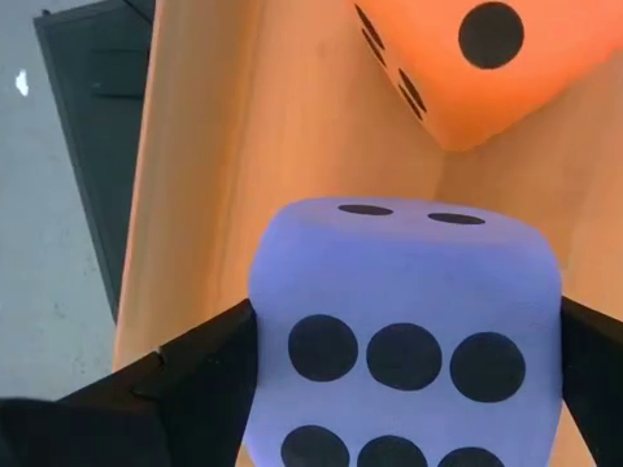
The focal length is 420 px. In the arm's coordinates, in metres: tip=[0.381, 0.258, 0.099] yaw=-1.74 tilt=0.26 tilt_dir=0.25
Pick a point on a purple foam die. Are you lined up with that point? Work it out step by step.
Purple foam die: at (400, 339)
Where the gripper would land: (403, 311)
Gap right in the image ≈ 0.000 m
Gap up in the image ≈ 0.000 m
Image right, in the arm's axes = (cos(yaw), sin(yaw)) = (cos(-1.74), sin(-1.74)) = (-0.168, -0.986)
Image up, in the arm's axes = (-sin(yaw), cos(yaw)) = (0.986, -0.168)
Move = gap right × image right + gap up × image up = 0.000 × (-0.168, -0.986) + 0.000 × (0.986, -0.168) = (0.000, 0.000) m
Goal = tip + move = (0.381, 0.258) + (0.000, 0.000) = (0.381, 0.258) m
Length of the move = √(0.000² + 0.000²) = 0.000 m
Lined up (within 0.02 m)? 0.000 < 0.02, so yes
